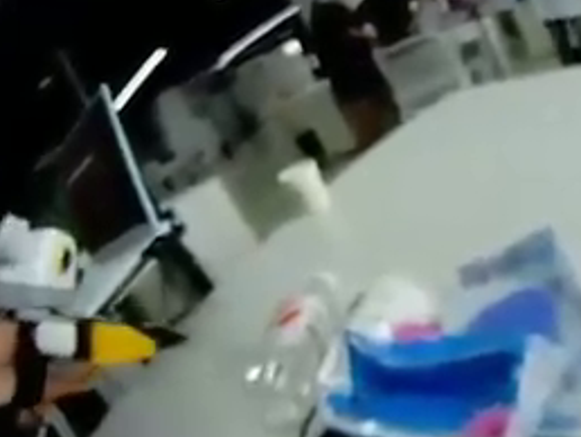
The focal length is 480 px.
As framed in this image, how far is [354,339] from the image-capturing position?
1.003 ft

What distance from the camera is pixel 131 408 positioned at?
636mm

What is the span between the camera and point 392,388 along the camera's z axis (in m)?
0.276

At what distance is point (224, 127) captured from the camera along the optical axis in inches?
204.27

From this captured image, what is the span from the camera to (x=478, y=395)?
0.794 ft

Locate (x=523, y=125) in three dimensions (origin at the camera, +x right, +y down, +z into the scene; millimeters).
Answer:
(378, -176, 740)

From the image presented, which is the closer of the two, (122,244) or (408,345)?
(408,345)

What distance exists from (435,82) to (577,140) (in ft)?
7.825

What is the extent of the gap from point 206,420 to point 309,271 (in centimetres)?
25.2

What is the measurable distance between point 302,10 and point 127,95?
2.006 metres

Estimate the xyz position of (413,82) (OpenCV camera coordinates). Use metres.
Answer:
(0.700, -0.877, 2.872)

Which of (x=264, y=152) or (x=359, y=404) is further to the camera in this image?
(x=264, y=152)

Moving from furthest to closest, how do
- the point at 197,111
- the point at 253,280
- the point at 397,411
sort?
the point at 197,111, the point at 253,280, the point at 397,411

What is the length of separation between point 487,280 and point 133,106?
5.115 meters

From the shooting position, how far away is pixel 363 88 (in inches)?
144.22

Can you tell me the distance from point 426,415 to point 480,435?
39 mm

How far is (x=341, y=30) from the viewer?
3.520 metres

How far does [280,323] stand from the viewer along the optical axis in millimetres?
432

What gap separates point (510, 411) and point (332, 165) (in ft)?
14.794

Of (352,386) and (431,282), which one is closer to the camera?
(352,386)

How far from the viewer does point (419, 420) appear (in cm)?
24.7

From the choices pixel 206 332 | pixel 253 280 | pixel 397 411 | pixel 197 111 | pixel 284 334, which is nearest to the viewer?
pixel 397 411

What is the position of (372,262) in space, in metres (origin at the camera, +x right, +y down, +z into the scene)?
(0.099, 0.053, 0.567)
